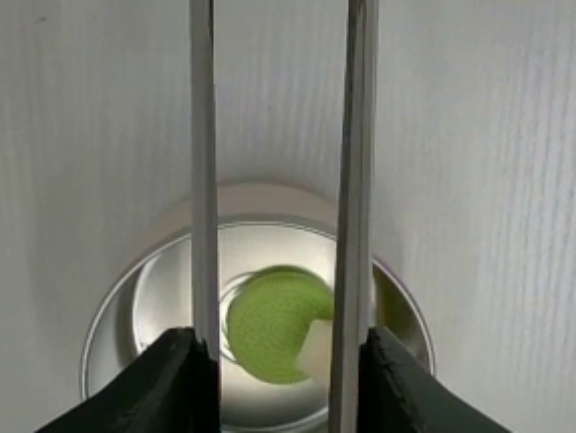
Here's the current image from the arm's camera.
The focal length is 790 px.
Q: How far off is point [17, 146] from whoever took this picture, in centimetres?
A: 29.7cm
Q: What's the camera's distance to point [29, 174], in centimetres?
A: 29.9cm
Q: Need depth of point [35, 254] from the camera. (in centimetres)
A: 30.7cm
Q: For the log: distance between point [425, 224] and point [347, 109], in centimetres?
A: 5.6cm
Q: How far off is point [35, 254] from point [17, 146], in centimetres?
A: 4.3cm
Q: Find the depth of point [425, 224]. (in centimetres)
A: 31.1cm
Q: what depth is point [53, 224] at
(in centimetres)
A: 30.4cm
